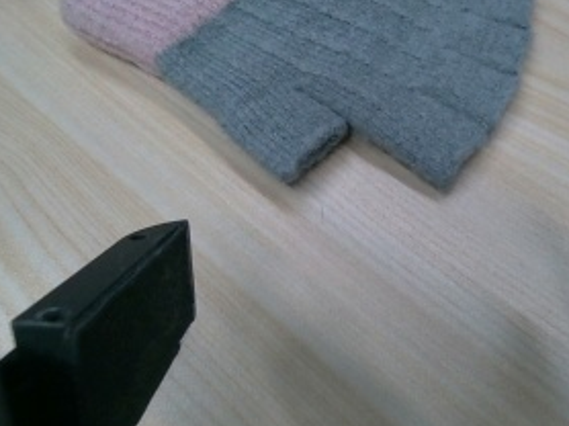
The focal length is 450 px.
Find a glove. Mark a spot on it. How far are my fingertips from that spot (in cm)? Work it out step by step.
Where the fingertips would meet: pixel (384, 230), depth ≈ 11.2 cm
Glove: pixel (312, 46), depth ≈ 15.5 cm
Ahead = object depth − fingertip depth = 15.5 − 11.2 = 4.3 cm
Right of the fingertips ≈ -2.2 cm
Down from the fingertips ≈ -6.2 cm
Distance = √(ahead² + right² + down²) = √(4.3² + (-2.2)² + (-6.2)²) = 7.9 cm
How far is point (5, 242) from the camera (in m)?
0.134
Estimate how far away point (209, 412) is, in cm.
11.0
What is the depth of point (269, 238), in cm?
13.1
